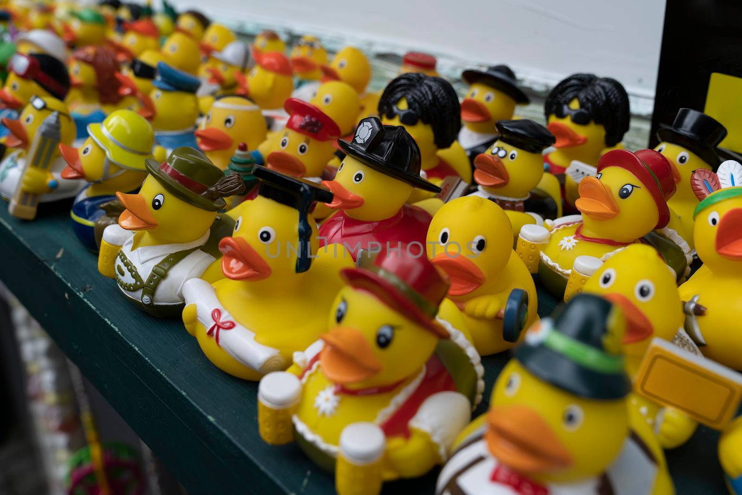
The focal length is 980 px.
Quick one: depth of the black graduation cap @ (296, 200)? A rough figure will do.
approximately 0.34 meters

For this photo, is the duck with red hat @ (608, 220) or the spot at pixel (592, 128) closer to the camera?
the duck with red hat @ (608, 220)

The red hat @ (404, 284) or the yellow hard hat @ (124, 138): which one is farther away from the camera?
the yellow hard hat

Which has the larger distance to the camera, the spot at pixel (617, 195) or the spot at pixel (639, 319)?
the spot at pixel (617, 195)

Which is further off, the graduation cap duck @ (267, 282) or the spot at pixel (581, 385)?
the graduation cap duck @ (267, 282)

